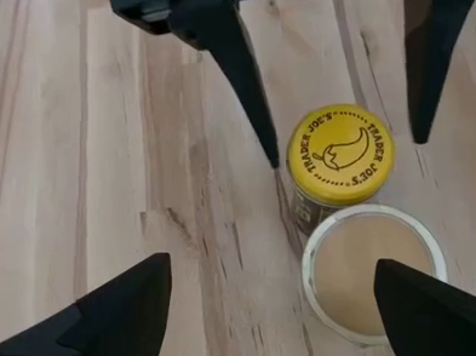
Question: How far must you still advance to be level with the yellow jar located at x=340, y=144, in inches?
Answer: Still 3.3 in.

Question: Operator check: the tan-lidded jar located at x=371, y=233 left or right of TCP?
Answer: Hmm, right.

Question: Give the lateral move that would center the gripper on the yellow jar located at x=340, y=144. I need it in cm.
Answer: Close to 3.6 cm to the right.

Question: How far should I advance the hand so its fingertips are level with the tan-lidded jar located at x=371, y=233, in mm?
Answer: Around 58 mm forward.

